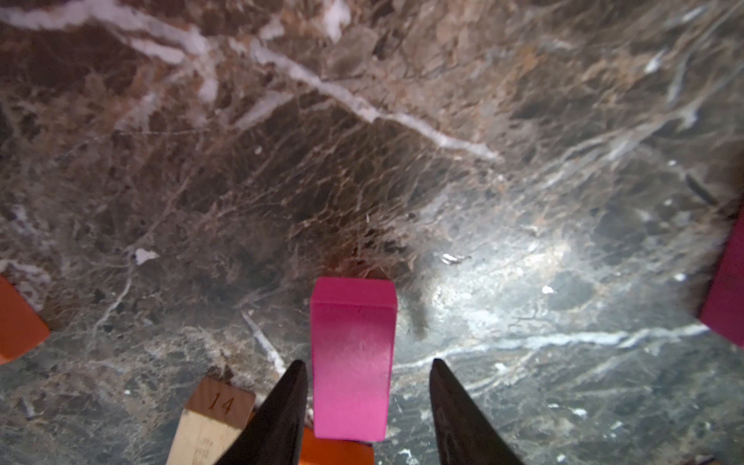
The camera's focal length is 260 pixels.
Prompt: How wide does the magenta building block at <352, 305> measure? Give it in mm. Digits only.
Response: 28

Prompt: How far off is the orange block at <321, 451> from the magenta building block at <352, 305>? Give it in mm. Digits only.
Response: 78

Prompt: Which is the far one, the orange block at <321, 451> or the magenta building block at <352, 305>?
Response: orange block

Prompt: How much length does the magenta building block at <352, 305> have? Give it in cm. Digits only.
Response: 6.2

